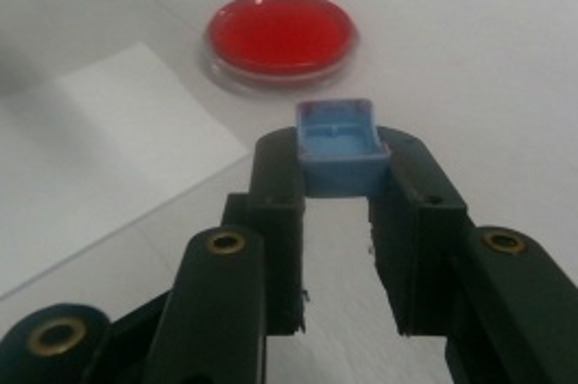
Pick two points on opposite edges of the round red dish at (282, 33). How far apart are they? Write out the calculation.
Real span: about 7.4 cm
Edges: (208, 33), (354, 33)
Apparent span = 354 - 208 = 146 px
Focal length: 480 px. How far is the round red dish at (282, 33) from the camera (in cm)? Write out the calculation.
Distance = focal length * real span / apparent span = 480 * 7.4 / 146 = 24.3 cm
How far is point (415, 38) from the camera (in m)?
0.270
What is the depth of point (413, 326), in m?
0.077
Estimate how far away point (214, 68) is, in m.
0.245
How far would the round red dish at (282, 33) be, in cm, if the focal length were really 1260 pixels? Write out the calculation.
Distance = focal length * real span / apparent span = 1260 * 7.4 / 146 = 63.9 cm
